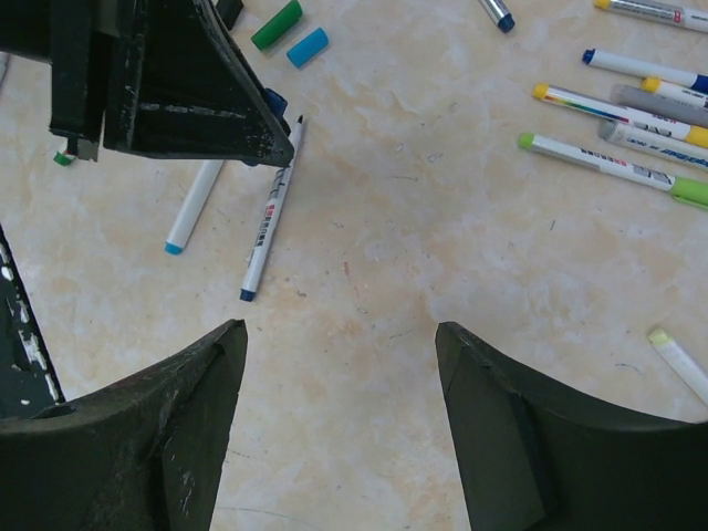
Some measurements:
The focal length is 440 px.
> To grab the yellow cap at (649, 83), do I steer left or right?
right
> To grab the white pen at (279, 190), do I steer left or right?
left
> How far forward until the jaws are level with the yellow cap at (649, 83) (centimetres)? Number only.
19.4
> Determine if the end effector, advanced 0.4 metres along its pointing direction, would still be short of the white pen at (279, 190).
No
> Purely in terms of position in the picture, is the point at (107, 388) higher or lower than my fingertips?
Lower
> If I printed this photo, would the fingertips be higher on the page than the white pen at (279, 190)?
No
